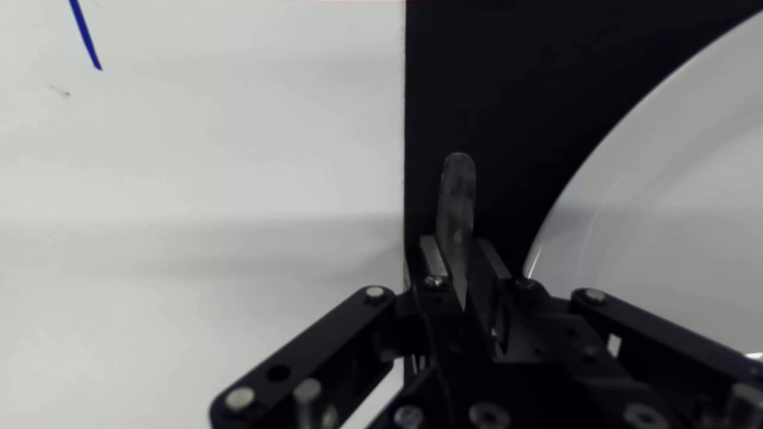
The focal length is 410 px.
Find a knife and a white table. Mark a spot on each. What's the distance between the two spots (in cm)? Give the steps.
Knife: pixel (458, 193), depth: about 15.6 cm
White table: pixel (208, 149), depth: about 15.0 cm
Difference across the image: about 9.4 cm
Depth difference = 15.6 - 15.0 = 0.6 cm
Distance = sqrt(difference across the image^2 + depth difference^2) = sqrt(9.4^2 + 0.6^2) = 9.4 cm
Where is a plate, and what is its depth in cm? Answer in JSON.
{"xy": [644, 137], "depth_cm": 13.9}
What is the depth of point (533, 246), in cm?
16.4
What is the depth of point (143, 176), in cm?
15.5
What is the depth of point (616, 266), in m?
0.165
